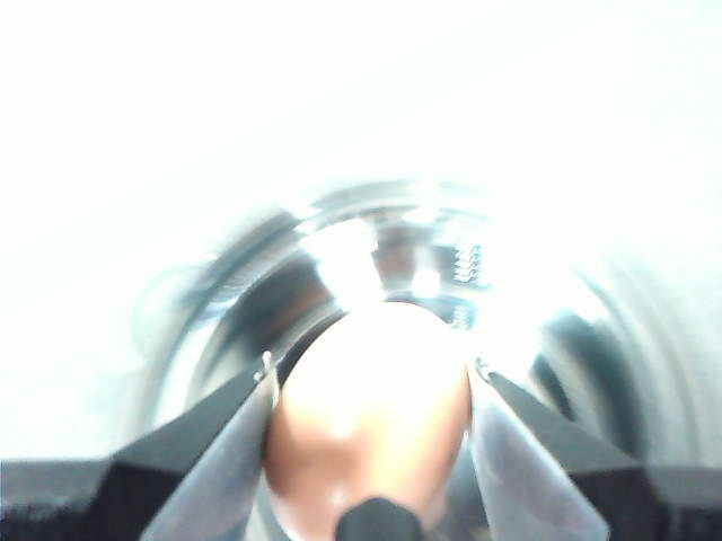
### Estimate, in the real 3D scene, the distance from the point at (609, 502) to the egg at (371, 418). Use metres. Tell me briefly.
Best guess: 0.046 metres.

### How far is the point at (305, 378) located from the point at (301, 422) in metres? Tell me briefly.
0.011 metres or so.

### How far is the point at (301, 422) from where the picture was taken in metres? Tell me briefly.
The camera is 0.110 metres from the point at (301, 422).

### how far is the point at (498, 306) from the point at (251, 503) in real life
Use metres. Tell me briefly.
Close to 0.191 metres.

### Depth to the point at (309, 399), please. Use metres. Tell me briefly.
It's 0.112 metres away.

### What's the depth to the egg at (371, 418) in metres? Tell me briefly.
It's 0.106 metres away.

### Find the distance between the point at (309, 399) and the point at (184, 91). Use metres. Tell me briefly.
That's roughly 0.465 metres.

